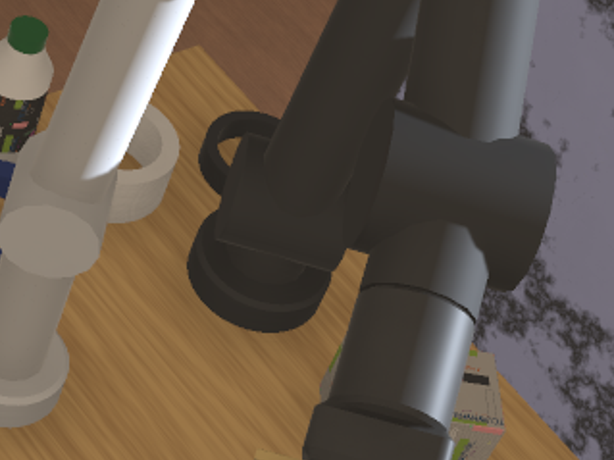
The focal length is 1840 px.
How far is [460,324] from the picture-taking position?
972 mm

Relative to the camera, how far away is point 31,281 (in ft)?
4.061

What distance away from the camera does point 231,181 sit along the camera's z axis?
1.429 meters

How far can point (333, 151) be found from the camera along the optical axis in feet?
4.349

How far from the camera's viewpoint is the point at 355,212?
102.0 cm

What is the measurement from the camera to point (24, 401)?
1.308 metres

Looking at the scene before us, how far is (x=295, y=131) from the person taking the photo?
1331 mm
